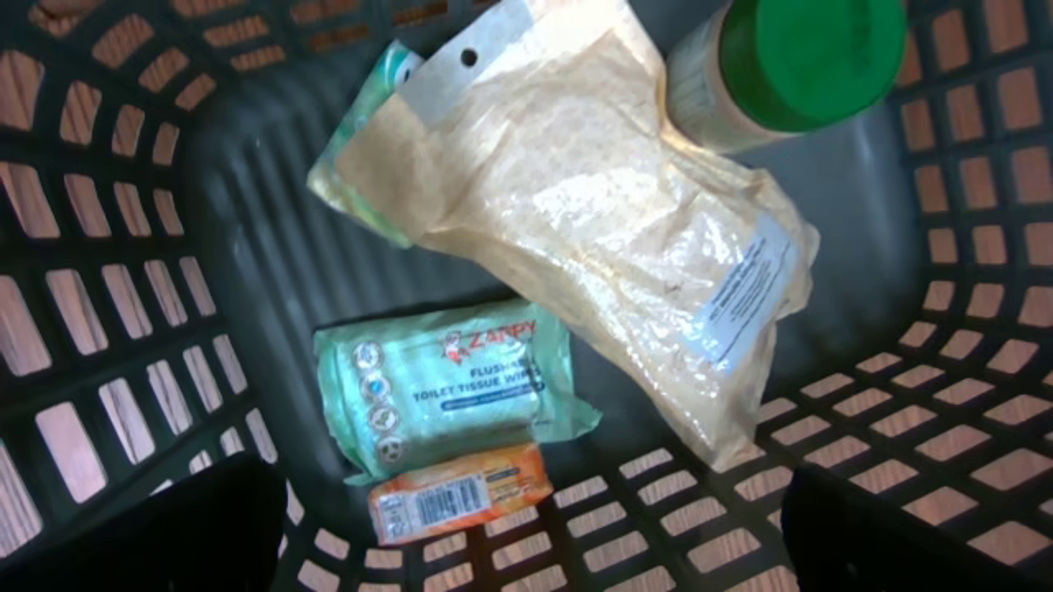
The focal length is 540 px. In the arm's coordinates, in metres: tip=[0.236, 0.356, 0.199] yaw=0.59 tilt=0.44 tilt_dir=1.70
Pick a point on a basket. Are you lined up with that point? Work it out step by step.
Basket: at (181, 262)
Spot straight below the gripper: (457, 348)
Error right in the picture ≈ -0.114 m
Error up in the picture ≈ 0.039 m
Picture right, in the arm's axes = (cos(yaw), sin(yaw)) = (cos(0.59), sin(0.59)) = (0.831, 0.556)
Picture up, in the arm's axes = (-sin(yaw), cos(yaw)) = (-0.556, 0.831)
Move = error right × picture right + error up × picture up = -0.114 × (0.831, 0.556) + 0.039 × (-0.556, 0.831) = (-0.116, -0.031) m
New position = tip + move = (0.236, 0.356) + (-0.116, -0.031) = (0.120, 0.325) m
Length of the move = √((-0.116)² + (-0.031)²) = 0.120 m
Lined up (within 0.02 m)? 0.120 ≥ 0.02, so no
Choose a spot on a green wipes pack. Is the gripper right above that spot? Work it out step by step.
Green wipes pack: at (448, 383)
Spot straight below the gripper: (457, 348)
Error right in the picture ≈ -0.004 m
Error up in the picture ≈ -0.017 m
Picture right, in the arm's axes = (cos(yaw), sin(yaw)) = (cos(0.59), sin(0.59)) = (0.831, 0.556)
Picture up, in the arm's axes = (-sin(yaw), cos(yaw)) = (-0.556, 0.831)
Move = error right × picture right + error up × picture up = -0.004 × (0.831, 0.556) + (-0.017) × (-0.556, 0.831) = (0.006, -0.016) m
New position = tip + move = (0.236, 0.356) + (0.006, -0.016) = (0.242, 0.340) m
Length of the move = √(0.006² + (-0.016)²) = 0.017 m
Lined up (within 0.02 m)? 0.017 < 0.02, so yes
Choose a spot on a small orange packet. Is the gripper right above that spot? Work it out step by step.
Small orange packet: at (458, 494)
Spot straight below the gripper: (457, 348)
Error right in the picture ≈ -0.002 m
Error up in the picture ≈ -0.058 m
Picture right, in the arm's axes = (cos(yaw), sin(yaw)) = (cos(0.59), sin(0.59)) = (0.831, 0.556)
Picture up, in the arm's axes = (-sin(yaw), cos(yaw)) = (-0.556, 0.831)
Move = error right × picture right + error up × picture up = -0.002 × (0.831, 0.556) + (-0.058) × (-0.556, 0.831) = (0.031, -0.049) m
New position = tip + move = (0.236, 0.356) + (0.031, -0.049) = (0.267, 0.307) m
Length of the move = √(0.031² + (-0.049)²) = 0.058 m
Lined up (within 0.02 m)? 0.058 ≥ 0.02, so no
